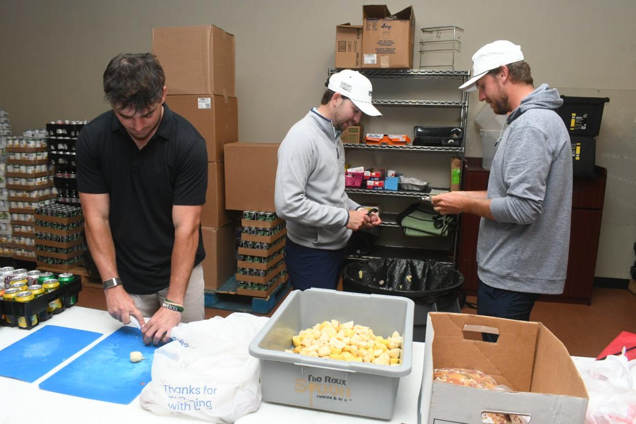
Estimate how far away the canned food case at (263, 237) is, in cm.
318.4
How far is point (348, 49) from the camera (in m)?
3.311
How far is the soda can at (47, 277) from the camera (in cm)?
157.8
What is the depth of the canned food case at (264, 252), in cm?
318.8
